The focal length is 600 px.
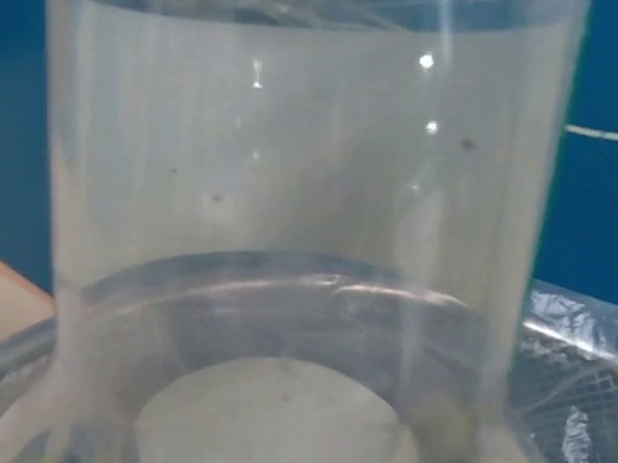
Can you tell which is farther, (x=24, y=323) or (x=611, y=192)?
(x=24, y=323)

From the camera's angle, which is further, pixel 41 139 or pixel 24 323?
pixel 24 323

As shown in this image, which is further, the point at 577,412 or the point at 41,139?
the point at 41,139

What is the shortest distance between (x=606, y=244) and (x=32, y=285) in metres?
0.317

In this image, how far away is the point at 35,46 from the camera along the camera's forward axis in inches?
10.26

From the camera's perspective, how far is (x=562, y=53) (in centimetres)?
16.2

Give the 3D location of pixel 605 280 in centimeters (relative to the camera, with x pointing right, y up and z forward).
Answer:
(8.3, -1.4, 17.5)

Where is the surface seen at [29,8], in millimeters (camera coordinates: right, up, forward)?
(-121, 97, 252)

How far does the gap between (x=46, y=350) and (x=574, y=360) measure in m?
0.142

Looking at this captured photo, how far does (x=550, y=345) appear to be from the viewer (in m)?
0.173

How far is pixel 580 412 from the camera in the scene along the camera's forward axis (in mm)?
176

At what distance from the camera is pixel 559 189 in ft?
0.567

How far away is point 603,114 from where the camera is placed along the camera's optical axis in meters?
0.159

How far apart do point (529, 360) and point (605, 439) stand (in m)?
0.030

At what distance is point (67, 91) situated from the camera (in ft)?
0.872

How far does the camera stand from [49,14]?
0.247m

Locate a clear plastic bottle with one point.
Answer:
(314, 209)
